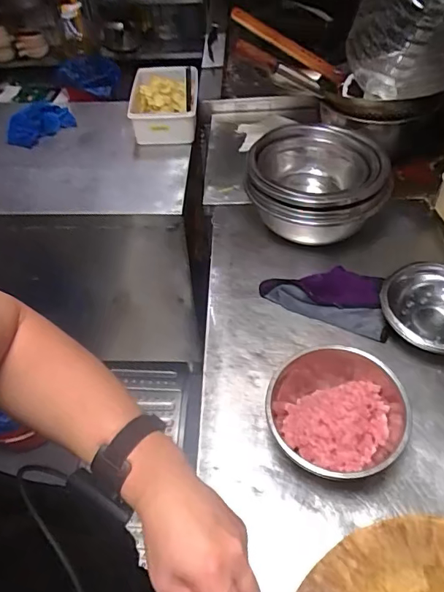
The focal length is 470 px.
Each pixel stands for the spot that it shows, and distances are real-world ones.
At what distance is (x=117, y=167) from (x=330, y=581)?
3.037 ft

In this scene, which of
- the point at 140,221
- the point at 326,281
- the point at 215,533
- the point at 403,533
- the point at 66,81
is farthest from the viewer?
the point at 66,81

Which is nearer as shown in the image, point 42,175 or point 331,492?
point 331,492

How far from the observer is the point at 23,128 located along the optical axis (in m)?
1.268

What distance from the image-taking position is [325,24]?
3.988ft

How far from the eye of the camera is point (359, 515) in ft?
2.070

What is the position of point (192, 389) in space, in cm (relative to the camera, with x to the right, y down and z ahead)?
(-9.5, 29.9, 149.5)

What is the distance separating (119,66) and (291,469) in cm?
239.1

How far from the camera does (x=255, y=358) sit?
2.579 feet

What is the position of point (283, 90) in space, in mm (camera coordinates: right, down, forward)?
(166, -552, 1250)

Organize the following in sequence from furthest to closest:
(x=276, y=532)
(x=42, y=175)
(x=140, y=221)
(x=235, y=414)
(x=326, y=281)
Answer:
(x=42, y=175)
(x=140, y=221)
(x=326, y=281)
(x=235, y=414)
(x=276, y=532)

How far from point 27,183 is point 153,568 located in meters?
1.026

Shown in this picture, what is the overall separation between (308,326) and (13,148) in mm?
930

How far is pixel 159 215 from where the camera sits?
102.4 cm

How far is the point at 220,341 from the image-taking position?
0.817 metres

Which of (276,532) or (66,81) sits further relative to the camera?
(66,81)

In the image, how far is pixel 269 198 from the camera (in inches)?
33.01

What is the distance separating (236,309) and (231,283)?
0.059 metres

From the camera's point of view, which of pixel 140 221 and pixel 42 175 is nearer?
pixel 140 221

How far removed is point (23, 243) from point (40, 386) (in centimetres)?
79.6

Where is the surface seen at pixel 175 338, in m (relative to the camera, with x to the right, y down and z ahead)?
(-0.131, 0.119, 1.316)

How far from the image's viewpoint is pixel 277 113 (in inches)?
47.86

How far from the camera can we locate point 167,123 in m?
1.103
